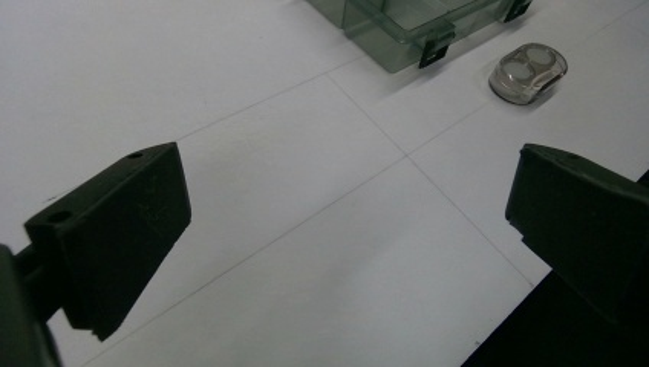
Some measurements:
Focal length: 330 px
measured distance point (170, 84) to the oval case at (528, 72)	26.8 cm
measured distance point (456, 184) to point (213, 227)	15.4 cm
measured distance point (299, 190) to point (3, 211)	16.0 cm
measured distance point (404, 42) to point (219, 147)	14.5 cm
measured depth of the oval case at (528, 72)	25.3 cm
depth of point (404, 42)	22.9 cm
